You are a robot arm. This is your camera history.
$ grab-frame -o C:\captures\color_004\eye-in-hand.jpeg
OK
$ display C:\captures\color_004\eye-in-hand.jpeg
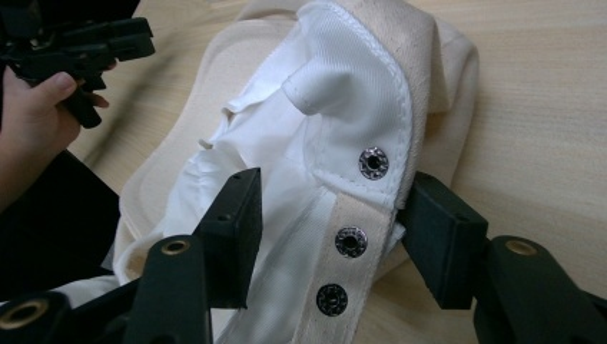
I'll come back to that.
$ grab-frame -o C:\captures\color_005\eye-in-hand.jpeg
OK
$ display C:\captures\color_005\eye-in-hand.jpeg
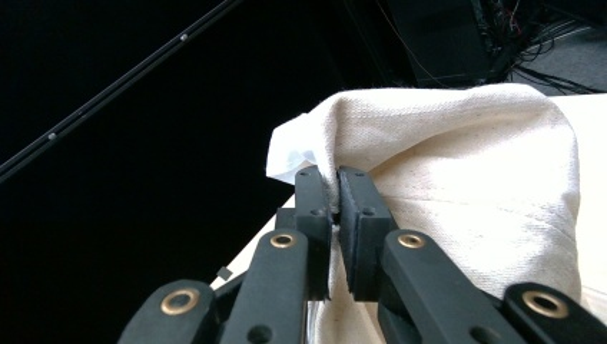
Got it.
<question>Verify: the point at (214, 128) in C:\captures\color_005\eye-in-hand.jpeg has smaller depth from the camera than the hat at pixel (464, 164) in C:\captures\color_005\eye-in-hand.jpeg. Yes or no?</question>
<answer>No</answer>
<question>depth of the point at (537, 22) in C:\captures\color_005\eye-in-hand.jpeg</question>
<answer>About 1.581 m</answer>
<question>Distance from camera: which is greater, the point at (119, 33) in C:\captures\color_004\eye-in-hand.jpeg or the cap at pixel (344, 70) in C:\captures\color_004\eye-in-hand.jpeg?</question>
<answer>The point at (119, 33) in C:\captures\color_004\eye-in-hand.jpeg</answer>
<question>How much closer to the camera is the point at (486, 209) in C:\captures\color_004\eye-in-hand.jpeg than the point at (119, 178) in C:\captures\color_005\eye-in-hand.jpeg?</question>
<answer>0.971 m</answer>
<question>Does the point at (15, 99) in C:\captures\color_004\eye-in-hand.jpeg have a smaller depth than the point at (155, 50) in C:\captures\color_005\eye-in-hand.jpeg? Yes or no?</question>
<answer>Yes</answer>
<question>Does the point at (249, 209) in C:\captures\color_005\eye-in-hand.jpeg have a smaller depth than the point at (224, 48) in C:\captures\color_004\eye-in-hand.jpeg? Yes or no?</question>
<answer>No</answer>
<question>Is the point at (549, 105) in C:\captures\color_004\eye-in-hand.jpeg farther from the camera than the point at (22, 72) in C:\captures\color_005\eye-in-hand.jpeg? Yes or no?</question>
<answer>No</answer>
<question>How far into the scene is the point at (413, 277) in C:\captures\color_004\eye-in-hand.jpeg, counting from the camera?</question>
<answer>About 0.143 m</answer>
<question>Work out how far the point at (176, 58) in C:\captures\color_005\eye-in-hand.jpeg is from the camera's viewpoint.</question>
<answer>About 1.120 m</answer>
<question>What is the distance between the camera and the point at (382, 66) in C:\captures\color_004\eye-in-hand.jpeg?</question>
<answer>About 0.091 m</answer>
